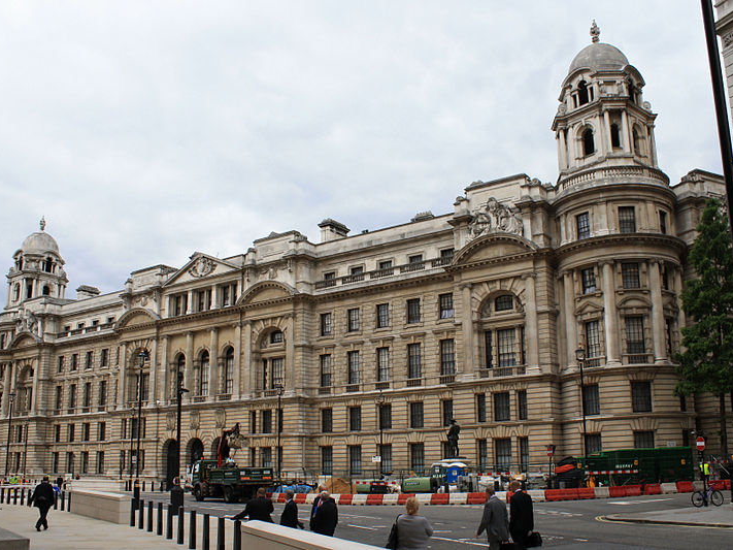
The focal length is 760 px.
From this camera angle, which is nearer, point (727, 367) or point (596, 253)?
point (727, 367)

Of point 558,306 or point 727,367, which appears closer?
point 727,367

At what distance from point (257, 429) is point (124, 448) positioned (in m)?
16.7

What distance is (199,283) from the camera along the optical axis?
217 ft

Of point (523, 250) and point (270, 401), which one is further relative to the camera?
point (270, 401)

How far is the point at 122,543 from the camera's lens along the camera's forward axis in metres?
18.7

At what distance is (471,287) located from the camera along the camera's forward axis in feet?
164

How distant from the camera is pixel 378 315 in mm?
56243

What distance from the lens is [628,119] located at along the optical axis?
161 ft

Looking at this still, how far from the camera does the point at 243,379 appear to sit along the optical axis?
60791 mm

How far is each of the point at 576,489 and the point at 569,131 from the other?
25888 millimetres

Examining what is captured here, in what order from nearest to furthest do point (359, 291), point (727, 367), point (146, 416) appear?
1. point (727, 367)
2. point (359, 291)
3. point (146, 416)

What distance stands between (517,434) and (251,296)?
2525 cm

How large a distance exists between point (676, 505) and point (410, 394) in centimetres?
2514

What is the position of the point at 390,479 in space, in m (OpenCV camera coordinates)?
(1.58, 13.59, 50.45)

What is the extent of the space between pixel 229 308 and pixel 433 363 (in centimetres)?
1924

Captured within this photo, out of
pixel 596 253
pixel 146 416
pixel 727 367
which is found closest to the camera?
pixel 727 367

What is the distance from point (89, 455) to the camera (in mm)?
74845

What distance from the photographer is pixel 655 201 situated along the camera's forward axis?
152ft

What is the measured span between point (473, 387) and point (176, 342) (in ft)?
99.3

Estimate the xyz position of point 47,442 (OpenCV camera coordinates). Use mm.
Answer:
(-33353, 17490, 79720)

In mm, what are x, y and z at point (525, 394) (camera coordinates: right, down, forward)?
(9858, 7426, 46964)

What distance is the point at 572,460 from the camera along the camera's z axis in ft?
126
